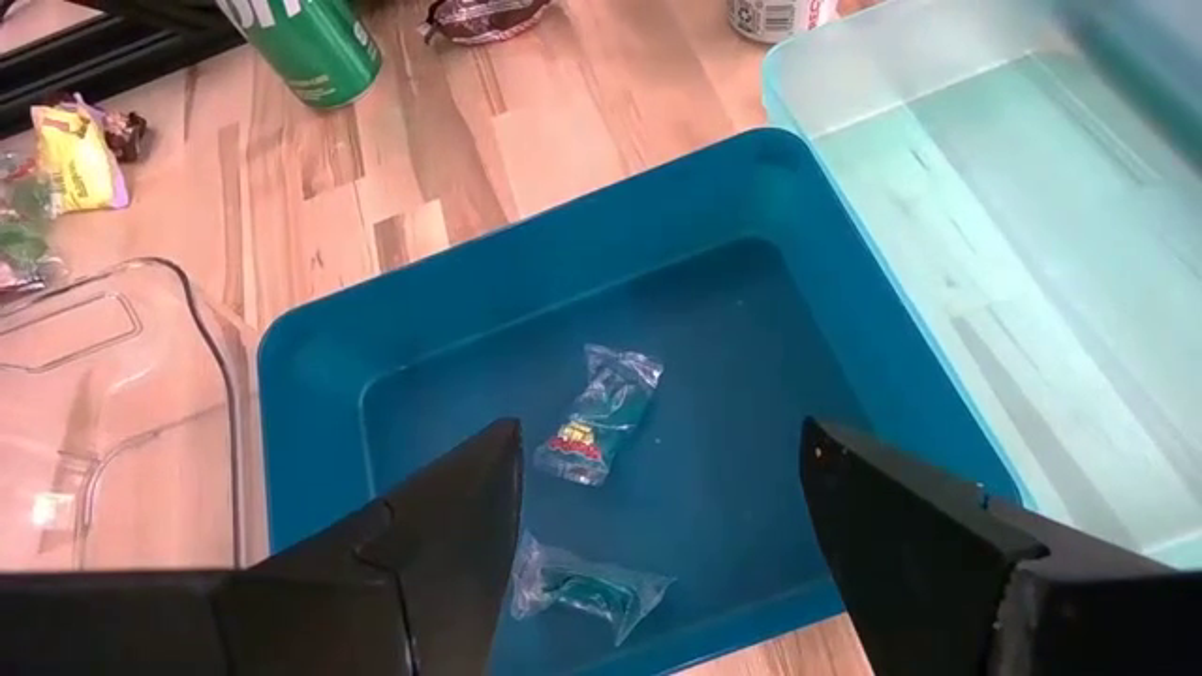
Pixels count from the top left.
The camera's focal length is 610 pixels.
Judging from the image, the yellow packet seen at (77, 160) is about 0.075 metres long.
When the yellow packet seen at (77, 160) and the candy packet seen at (577, 451) are compared by camera distance, the farther is the yellow packet.
